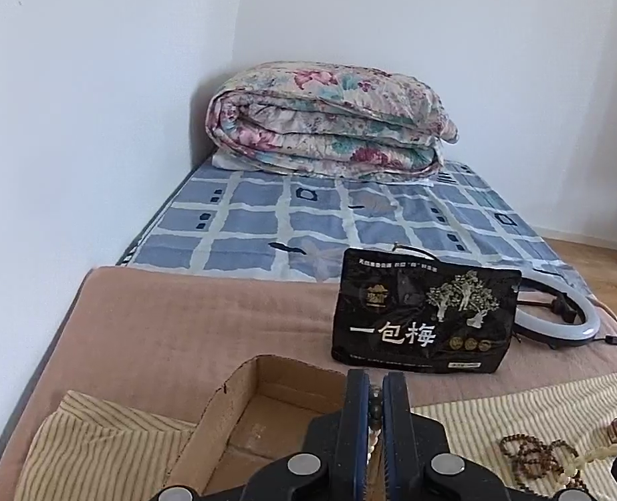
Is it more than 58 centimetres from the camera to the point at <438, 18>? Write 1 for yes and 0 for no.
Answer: 1
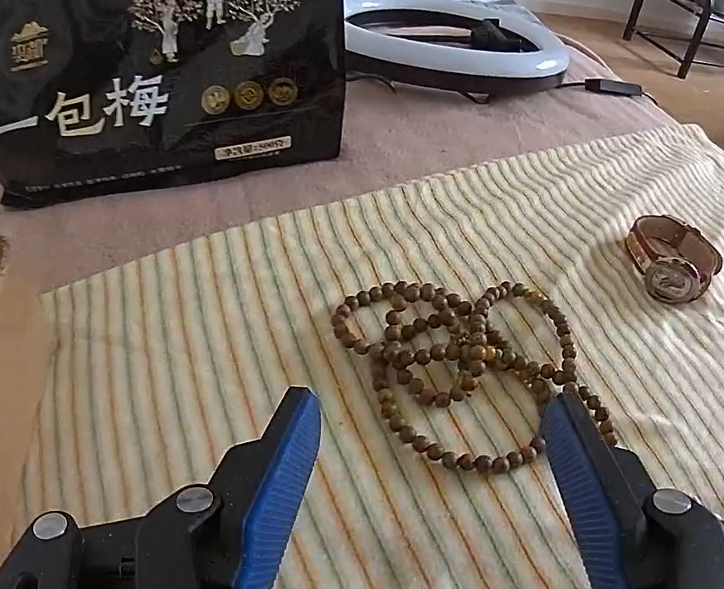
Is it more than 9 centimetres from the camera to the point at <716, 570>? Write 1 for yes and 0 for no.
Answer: 0
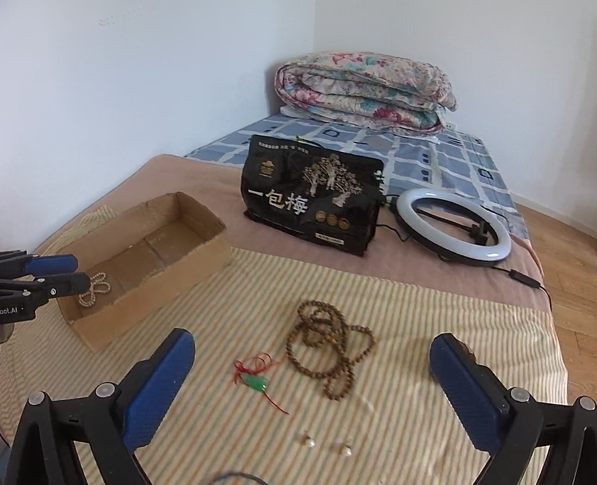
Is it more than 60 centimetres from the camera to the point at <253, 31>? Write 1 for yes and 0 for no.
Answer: 1
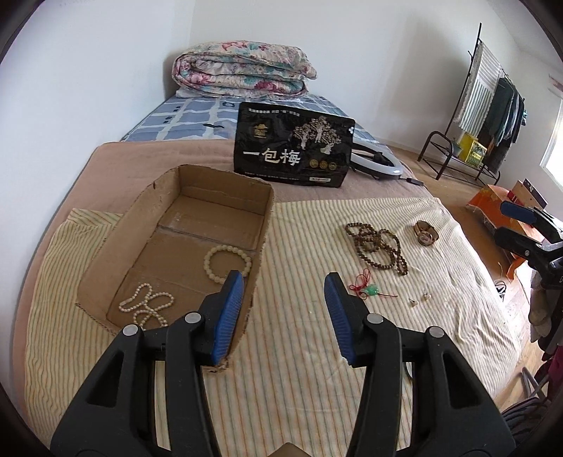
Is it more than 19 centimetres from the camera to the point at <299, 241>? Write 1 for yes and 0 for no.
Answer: 1
